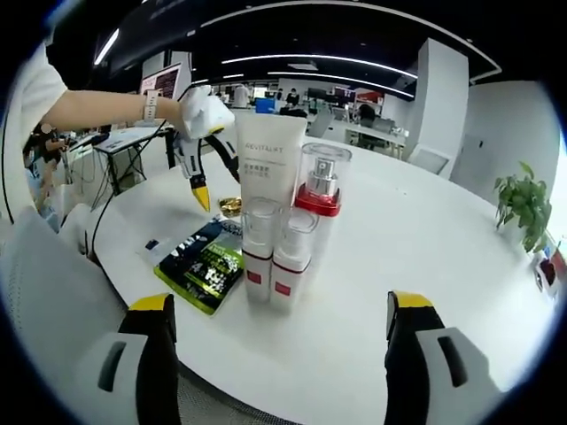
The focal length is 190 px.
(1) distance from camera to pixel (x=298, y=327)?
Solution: 17.5cm
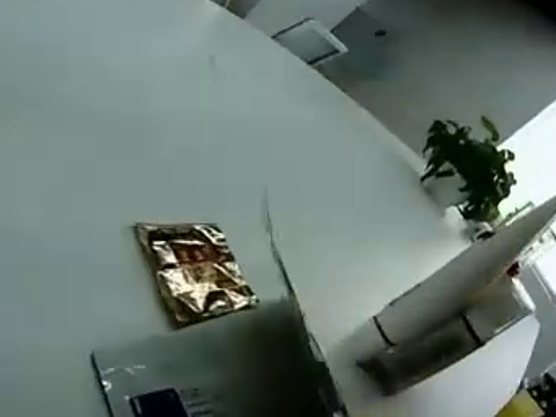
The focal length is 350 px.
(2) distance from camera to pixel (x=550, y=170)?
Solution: 197.1cm
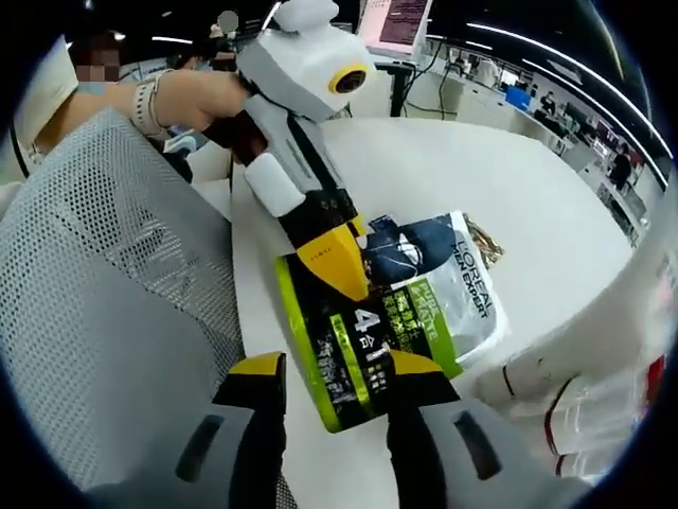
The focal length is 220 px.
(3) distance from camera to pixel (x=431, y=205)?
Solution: 22.4cm
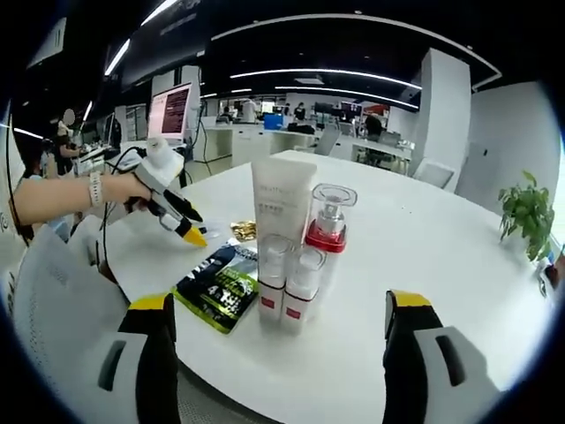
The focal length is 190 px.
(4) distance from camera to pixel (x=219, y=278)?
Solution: 26.1cm
